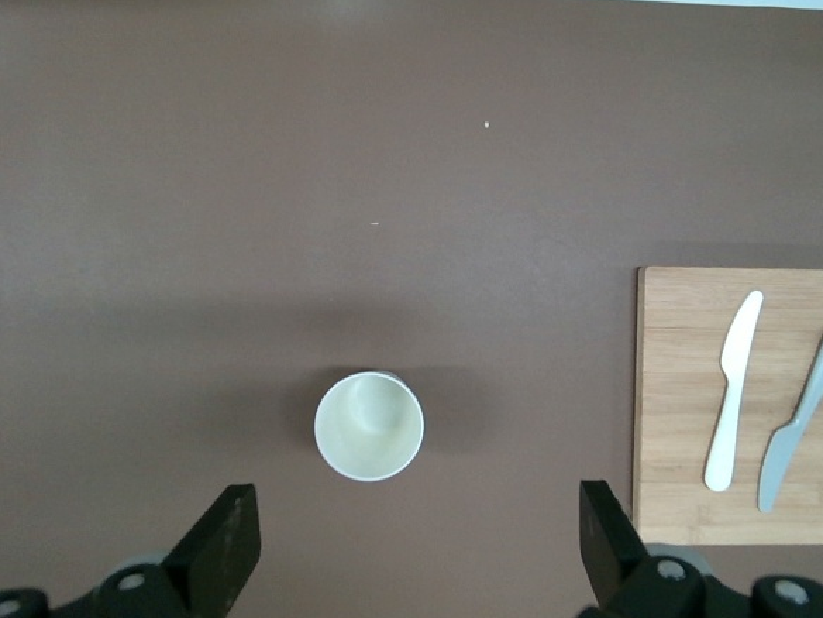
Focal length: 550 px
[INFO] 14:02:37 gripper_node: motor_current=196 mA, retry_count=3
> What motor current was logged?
The logged motor current was 196 mA.
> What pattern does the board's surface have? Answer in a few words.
Light wood grain
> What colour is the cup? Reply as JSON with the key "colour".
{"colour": "white"}
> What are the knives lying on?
The knives are lying on a cutting board.
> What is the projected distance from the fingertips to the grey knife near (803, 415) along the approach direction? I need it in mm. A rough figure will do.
about 289 millimeters
